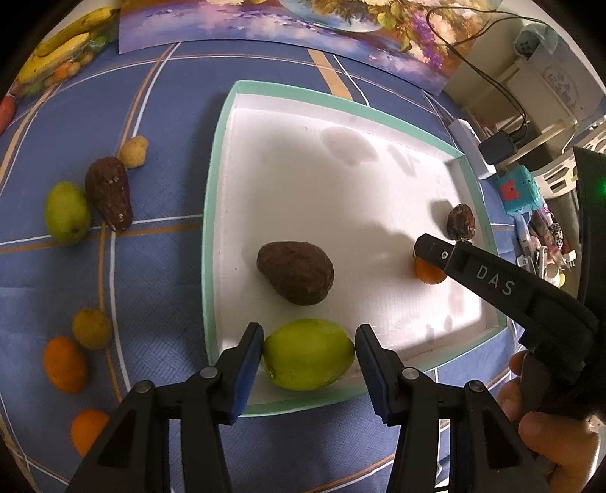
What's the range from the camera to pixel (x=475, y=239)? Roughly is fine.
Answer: 23 cm.
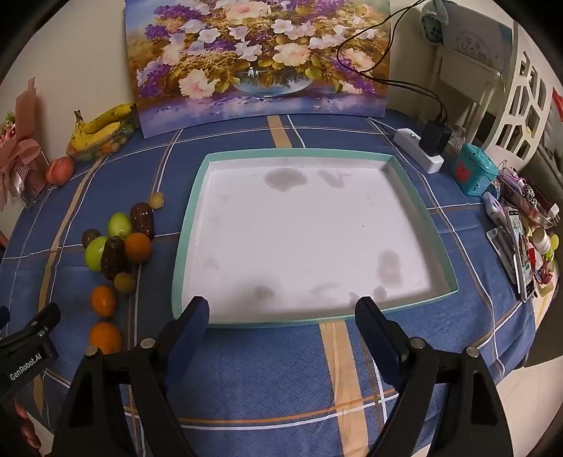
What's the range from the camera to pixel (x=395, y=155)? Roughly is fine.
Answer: 34 cm.
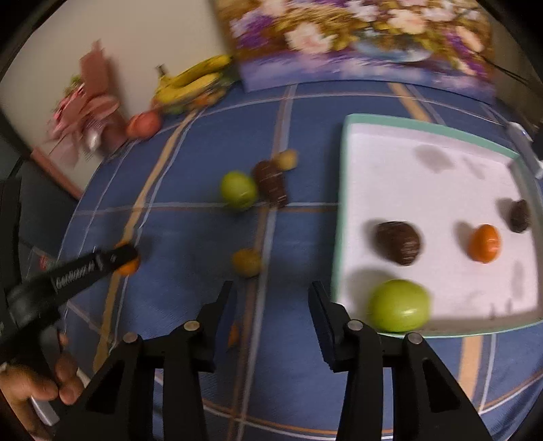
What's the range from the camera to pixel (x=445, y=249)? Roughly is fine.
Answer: 14 cm.
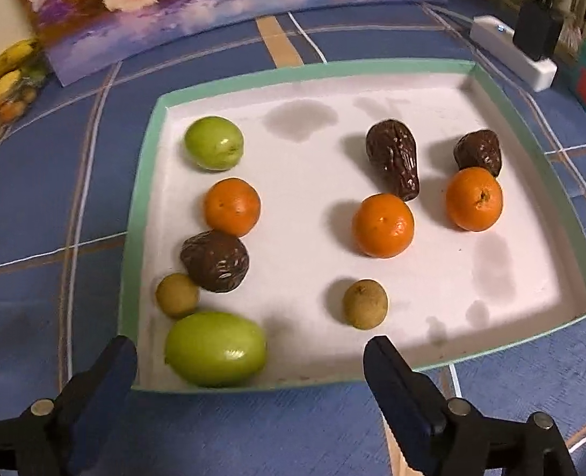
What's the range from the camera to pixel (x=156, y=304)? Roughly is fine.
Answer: 18 cm.
